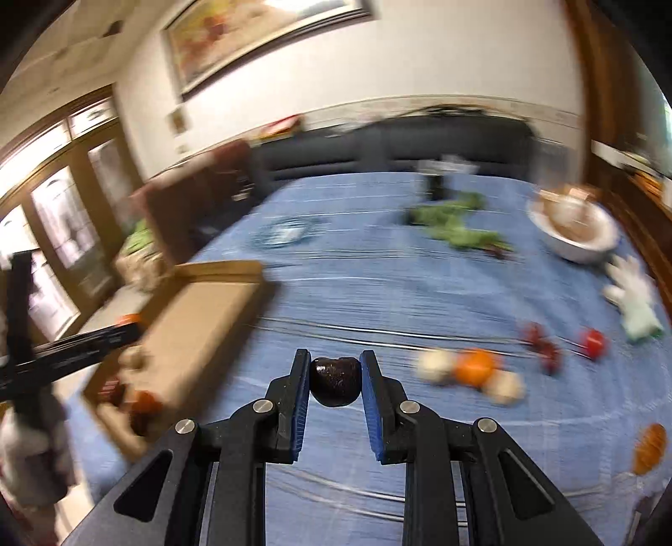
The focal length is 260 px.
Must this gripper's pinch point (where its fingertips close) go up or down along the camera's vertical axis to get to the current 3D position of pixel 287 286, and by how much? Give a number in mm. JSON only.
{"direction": "up", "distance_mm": 41}

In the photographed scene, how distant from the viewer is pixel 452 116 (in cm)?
100.4

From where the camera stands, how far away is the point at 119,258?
79.86 inches

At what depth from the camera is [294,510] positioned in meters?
0.142

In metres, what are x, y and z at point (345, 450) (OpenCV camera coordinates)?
(0.011, 0.128, 0.177)

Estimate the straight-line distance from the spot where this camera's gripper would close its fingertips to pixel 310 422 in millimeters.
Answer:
109

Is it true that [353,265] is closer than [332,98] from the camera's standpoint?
Yes

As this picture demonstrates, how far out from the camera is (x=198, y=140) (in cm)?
194.8

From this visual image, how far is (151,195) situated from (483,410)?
1.680 m

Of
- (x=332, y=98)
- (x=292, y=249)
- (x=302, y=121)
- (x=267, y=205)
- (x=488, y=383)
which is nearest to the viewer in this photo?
(x=488, y=383)

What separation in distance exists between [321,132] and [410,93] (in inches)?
23.21

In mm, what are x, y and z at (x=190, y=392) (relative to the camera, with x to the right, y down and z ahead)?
(-140, 101, 213)

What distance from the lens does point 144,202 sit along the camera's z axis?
114.3 centimetres

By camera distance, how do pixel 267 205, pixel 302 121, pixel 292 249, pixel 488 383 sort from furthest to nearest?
pixel 302 121 → pixel 267 205 → pixel 292 249 → pixel 488 383

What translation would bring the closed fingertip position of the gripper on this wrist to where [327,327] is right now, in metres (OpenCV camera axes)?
(-0.006, 0.005, 0.155)

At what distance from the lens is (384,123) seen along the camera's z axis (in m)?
1.162

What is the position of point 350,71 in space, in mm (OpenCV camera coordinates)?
(114, -1322, 1144)

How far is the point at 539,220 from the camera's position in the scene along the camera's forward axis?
277mm

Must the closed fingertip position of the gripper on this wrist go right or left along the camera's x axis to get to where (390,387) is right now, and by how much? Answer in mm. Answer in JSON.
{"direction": "right", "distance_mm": 21}

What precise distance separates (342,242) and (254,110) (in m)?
1.825

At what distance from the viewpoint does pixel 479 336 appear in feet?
0.740

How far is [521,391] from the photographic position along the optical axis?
0.169 meters

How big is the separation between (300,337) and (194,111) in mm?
2566

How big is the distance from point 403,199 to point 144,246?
2.385m

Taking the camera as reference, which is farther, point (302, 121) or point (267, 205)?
point (302, 121)

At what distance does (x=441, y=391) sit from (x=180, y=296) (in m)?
0.424
